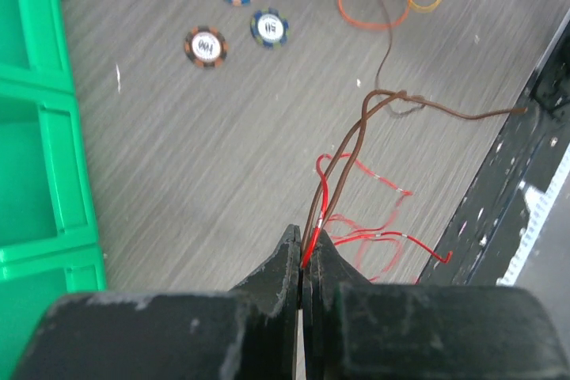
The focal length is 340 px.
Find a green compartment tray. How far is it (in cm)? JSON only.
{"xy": [37, 219], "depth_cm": 28.3}
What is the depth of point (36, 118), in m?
0.277
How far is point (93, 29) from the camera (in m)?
0.304
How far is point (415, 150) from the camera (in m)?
0.406
